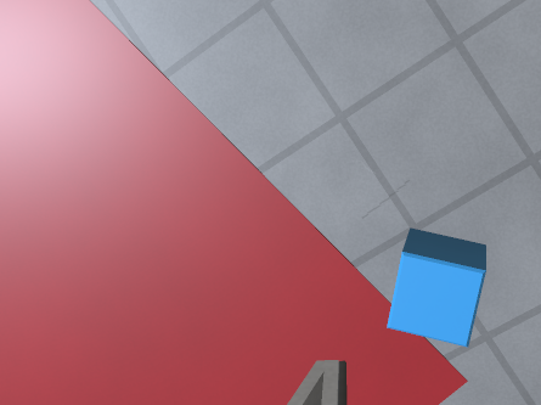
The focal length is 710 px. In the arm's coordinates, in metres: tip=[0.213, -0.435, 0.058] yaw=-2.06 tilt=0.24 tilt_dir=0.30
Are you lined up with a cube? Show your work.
Cube: at (438, 287)
Going straight down, the gripper lands at: (469, 183)
Gap right in the image ≈ -0.007 m
Gap up in the image ≈ -0.023 m
Image right, in the arm's axes = (cos(yaw), sin(yaw)) = (cos(-2.06), sin(-2.06)) = (-0.470, -0.883)
Image up, in the arm's axes = (-sin(yaw), cos(yaw)) = (0.883, -0.470)
Move = gap right * image right + gap up * image up = -0.007 * (-0.470, -0.883) + (-0.023) * (0.883, -0.470) = (-0.017, 0.017) m
New position = tip + move = (0.213, -0.435) + (-0.017, 0.017) = (0.196, -0.418) m
Distance to move = sqrt((-0.017)^2 + 0.017^2) = 0.024 m
Lined up (within 0.02 m)? 0.024 >= 0.02, so no
